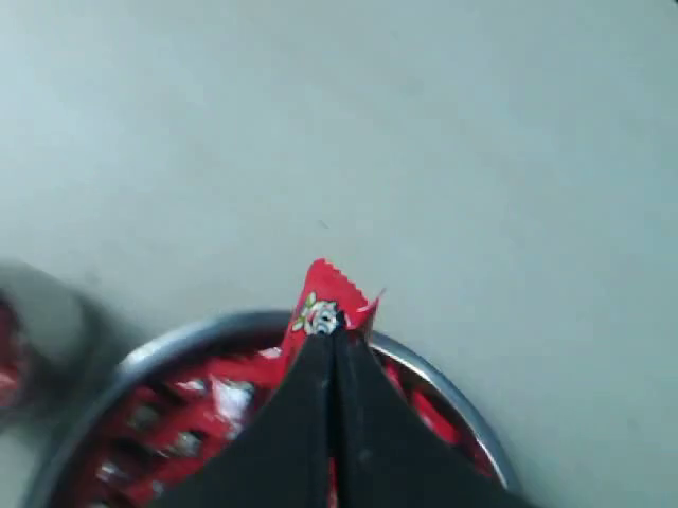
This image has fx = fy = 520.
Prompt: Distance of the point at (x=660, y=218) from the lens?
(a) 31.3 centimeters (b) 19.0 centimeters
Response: a

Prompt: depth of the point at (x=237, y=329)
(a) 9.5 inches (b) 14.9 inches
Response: a

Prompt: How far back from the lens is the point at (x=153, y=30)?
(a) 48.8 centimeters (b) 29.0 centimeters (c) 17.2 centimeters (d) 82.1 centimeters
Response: b

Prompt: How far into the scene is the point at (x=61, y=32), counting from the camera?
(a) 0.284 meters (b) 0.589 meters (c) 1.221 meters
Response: a

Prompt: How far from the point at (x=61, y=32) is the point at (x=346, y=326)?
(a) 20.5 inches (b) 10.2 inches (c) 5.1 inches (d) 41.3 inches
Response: b

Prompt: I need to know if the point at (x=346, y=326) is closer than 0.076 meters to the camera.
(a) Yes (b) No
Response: b

